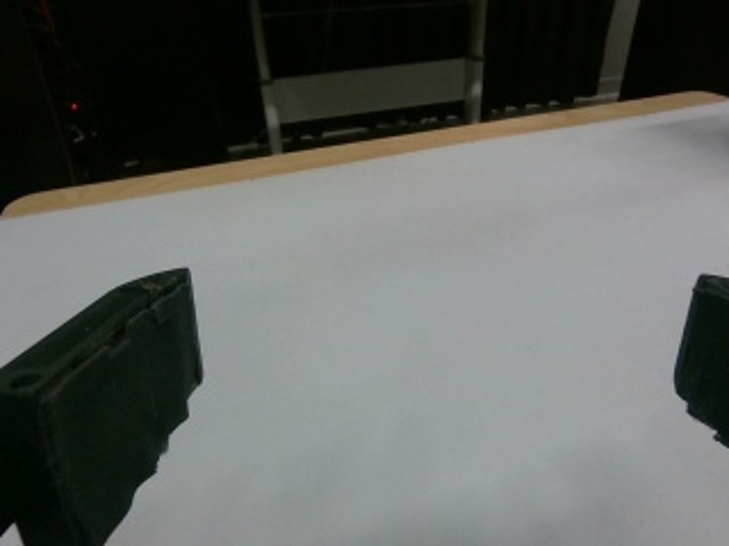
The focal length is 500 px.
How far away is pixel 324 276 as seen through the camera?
0.28 metres

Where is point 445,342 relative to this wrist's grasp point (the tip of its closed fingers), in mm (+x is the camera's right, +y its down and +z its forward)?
(23, 25, 121)

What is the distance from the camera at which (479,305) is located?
10.04 inches

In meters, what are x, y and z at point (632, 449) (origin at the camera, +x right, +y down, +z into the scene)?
(0.101, 0.067, 0.180)

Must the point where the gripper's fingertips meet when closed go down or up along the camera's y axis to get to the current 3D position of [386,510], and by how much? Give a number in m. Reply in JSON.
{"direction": "down", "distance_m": 0.073}

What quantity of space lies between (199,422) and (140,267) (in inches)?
5.34

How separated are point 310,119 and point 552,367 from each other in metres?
1.68

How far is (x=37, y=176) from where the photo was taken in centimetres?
125.0

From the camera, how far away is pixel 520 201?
0.35 meters

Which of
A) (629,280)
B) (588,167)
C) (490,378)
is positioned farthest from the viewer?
(588,167)

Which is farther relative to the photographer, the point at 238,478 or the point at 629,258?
the point at 629,258

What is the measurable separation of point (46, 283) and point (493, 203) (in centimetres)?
28.6

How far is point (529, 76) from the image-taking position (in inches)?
92.04

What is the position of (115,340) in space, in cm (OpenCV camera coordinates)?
(-3.4, 0.9, 7.0)

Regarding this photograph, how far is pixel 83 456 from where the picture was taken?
6.3 centimetres

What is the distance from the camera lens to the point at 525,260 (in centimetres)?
28.7

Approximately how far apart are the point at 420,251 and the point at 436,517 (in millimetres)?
167

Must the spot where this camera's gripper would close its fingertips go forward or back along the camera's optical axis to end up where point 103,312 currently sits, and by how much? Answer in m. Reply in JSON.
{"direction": "back", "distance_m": 0.038}

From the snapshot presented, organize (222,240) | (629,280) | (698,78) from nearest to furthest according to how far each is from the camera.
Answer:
(629,280), (222,240), (698,78)

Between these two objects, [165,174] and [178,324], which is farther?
[165,174]

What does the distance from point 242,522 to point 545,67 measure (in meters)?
2.58

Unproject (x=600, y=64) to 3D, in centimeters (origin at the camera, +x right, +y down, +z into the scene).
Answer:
(118.1, -104.4, 240.1)

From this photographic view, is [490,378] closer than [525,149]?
Yes

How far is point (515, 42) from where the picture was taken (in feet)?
7.27

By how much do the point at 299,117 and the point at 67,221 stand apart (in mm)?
1480

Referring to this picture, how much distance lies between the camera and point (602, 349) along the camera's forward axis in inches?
8.80

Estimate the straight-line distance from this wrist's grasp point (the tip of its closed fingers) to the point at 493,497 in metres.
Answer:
0.09
